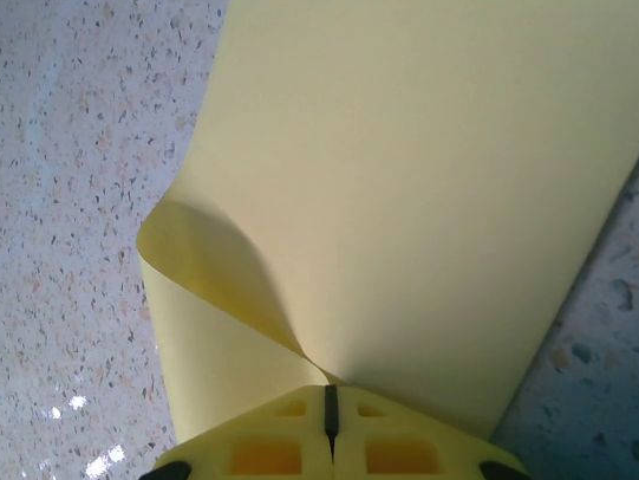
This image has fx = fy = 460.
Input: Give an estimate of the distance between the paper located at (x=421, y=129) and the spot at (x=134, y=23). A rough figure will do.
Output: 102 millimetres
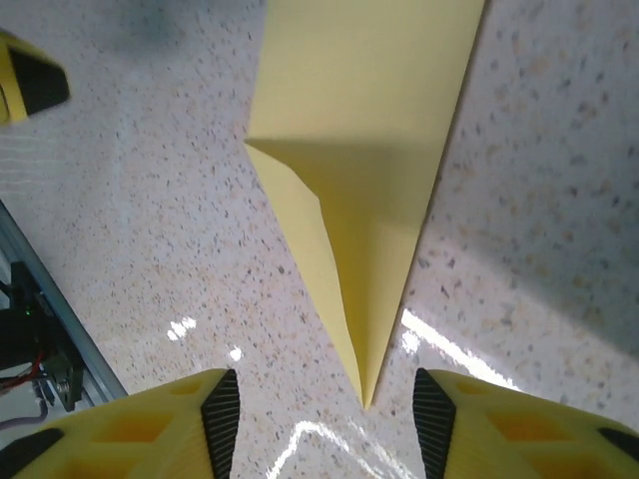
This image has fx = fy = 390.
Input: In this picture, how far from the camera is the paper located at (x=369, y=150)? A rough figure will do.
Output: 144 millimetres
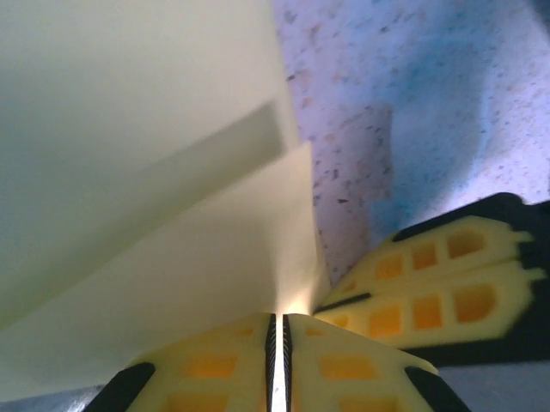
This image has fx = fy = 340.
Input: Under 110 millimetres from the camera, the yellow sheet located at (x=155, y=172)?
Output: yes
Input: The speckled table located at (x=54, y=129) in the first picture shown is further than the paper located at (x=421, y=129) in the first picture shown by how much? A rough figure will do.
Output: 88 millimetres
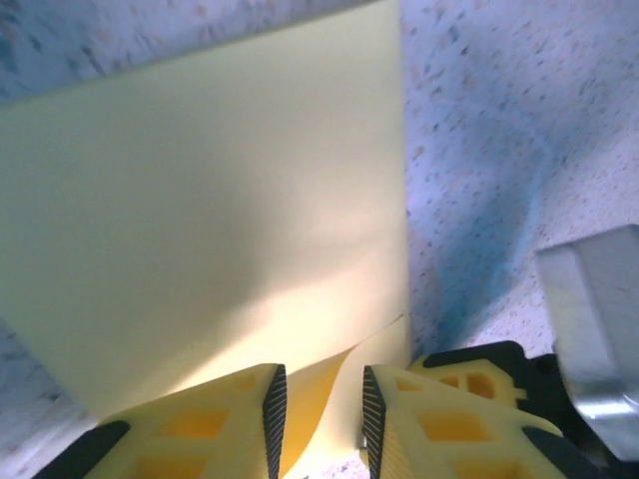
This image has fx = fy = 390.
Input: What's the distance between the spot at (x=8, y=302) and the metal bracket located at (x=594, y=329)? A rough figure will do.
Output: 114 millimetres
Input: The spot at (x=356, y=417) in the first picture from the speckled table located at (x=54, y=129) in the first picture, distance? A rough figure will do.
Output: 157 millimetres
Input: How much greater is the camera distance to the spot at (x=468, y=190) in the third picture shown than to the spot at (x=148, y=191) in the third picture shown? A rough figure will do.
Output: 89 millimetres
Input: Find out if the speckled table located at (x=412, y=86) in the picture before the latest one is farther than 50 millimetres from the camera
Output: yes
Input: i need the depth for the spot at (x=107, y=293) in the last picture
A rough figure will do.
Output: 76 millimetres
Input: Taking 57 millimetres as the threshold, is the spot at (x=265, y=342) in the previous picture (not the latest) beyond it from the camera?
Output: yes
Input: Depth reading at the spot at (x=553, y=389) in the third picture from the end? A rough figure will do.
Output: 114 millimetres
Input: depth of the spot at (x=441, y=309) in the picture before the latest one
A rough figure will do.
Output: 83 millimetres
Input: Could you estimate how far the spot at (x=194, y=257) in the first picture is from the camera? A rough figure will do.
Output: 118 millimetres
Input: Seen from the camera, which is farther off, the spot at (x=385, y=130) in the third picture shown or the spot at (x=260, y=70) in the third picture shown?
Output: the spot at (x=385, y=130) in the third picture shown
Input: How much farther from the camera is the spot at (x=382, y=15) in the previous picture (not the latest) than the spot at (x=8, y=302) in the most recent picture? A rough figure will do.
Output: 20 millimetres
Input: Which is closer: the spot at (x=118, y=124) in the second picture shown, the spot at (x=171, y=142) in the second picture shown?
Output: the spot at (x=171, y=142) in the second picture shown
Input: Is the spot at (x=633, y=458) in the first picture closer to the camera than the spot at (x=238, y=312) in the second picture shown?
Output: yes
